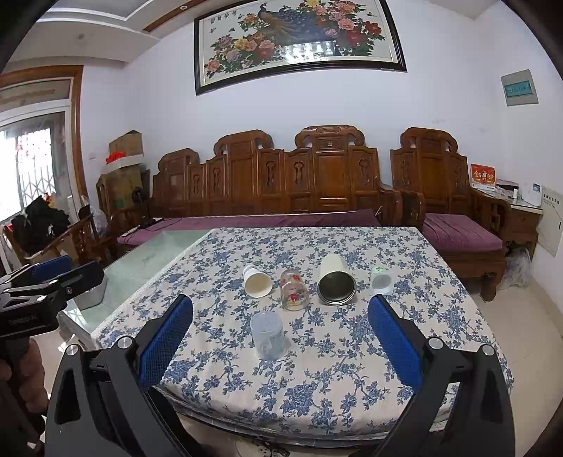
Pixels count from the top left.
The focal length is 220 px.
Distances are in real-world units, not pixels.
Between the point at 315,61 and the point at 450,298, the distance is 177 cm.
Checking the point at 97,275 against the point at 140,282, the farther from the camera turns out to be the point at 140,282.
The point at 354,192 has a depth from the camera of 149 cm.
The real-world distance between the point at 97,275 and the point at 140,282 is approximately 65 cm.
Looking through the camera, the point at 404,398 is about 23 cm away.
